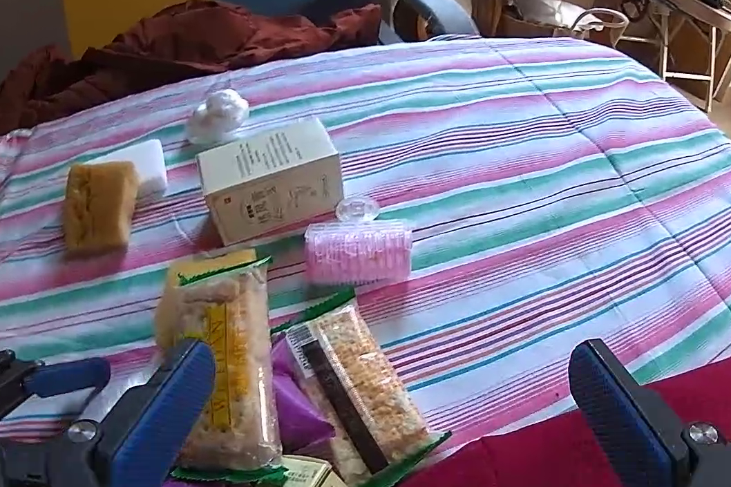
### Suppose the robot is aiming for the pink roller but is positioned above the white wad by mistake. To fix this, should it move left or right?
Right.

### When adding a border on one side to centre the white wad, which side is left without a border, right or left?
Right.

### Pulling a blind down over this picture from the top, which disappears first: the pink roller or the white wad?
The white wad.

### After a quarter turn clockwise of the image, which of the white wad or the pink roller lies closer to the right edge?
The white wad.

